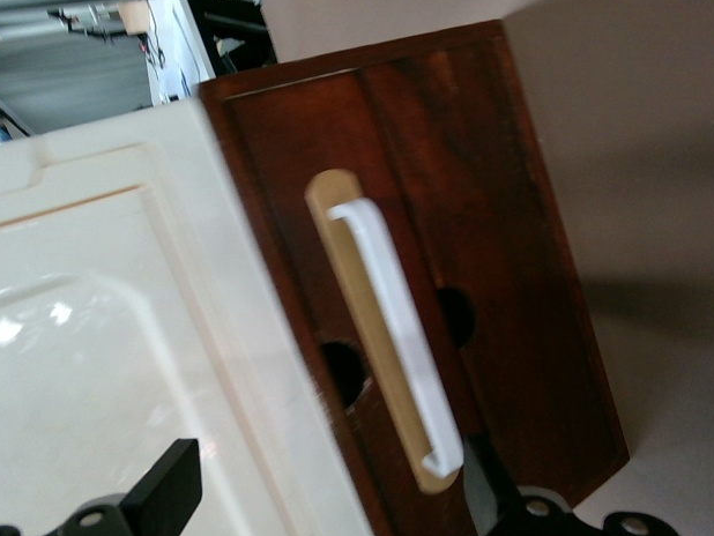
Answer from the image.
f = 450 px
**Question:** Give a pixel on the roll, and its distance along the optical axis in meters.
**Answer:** No roll in this image.

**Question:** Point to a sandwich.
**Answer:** No sandwich visible.

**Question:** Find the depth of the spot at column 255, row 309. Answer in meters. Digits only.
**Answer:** 0.240

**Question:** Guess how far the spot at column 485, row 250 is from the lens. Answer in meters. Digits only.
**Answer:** 0.291

